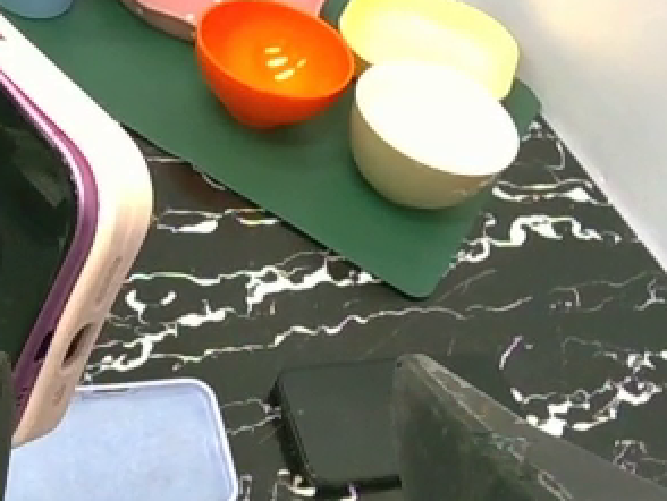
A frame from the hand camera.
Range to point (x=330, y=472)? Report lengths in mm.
It's about 460 millimeters away.
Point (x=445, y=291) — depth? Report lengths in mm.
Somewhere near 594 millimeters.
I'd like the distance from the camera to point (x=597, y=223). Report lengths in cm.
69.7 centimeters or so.
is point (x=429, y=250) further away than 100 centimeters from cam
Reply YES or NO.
NO.
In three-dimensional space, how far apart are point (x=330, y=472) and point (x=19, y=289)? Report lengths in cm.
About 32.8 centimeters apart.
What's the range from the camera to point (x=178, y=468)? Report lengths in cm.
43.6 centimeters.
